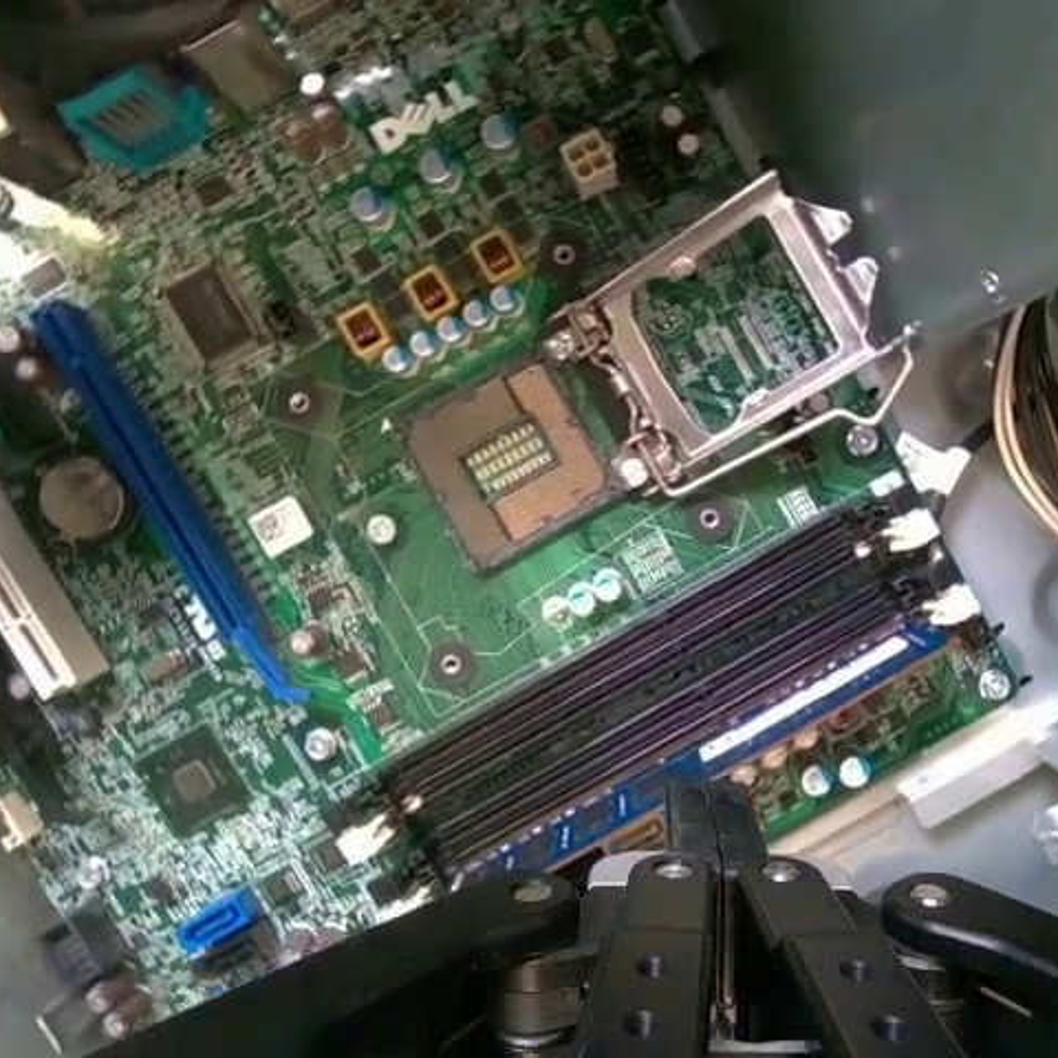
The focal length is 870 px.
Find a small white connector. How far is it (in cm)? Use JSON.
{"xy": [589, 159], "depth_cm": 20.1}
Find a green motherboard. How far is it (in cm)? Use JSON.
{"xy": [320, 292], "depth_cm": 21.3}
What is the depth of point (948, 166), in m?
0.14
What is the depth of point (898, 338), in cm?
19.2
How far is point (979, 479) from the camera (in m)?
0.23
